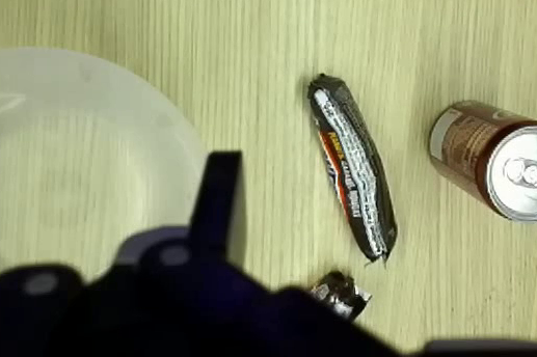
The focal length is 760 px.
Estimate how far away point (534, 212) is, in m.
0.419
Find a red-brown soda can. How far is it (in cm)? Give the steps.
Pixel: (501, 153)
Opposite edges: (477, 196), (532, 119)
Apparent size = √((532 - 477)² + (196 - 119)²) = 95 px
Actual size ≈ 5.1 cm
Depth = focal length × actual size / apparent size = 760 × 5.1 / 95 = 40.8 cm
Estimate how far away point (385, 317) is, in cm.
51.9
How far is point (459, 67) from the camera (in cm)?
50.7
